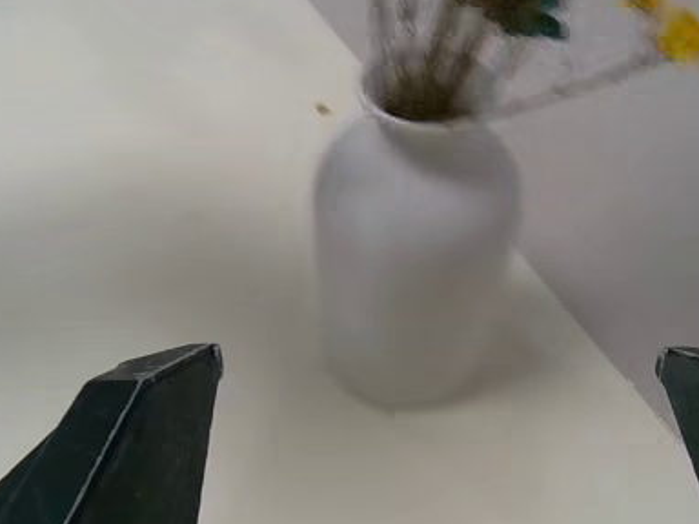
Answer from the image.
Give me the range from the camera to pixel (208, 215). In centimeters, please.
around 38.8cm
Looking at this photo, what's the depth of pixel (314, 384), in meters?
around 0.320m
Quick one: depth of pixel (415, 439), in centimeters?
around 30.3cm
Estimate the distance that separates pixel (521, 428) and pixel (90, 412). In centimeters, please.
around 26.5cm
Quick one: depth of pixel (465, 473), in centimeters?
around 29.2cm
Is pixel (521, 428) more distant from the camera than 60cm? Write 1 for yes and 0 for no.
0
